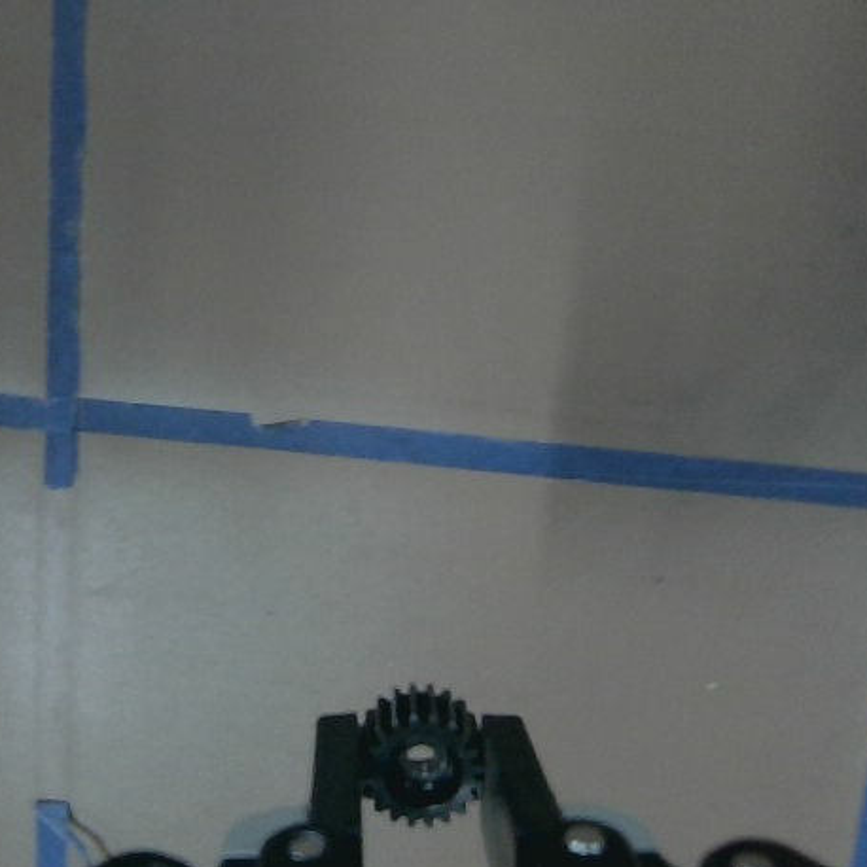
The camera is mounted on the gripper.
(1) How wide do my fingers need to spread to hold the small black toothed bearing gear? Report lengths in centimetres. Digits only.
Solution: 2.0
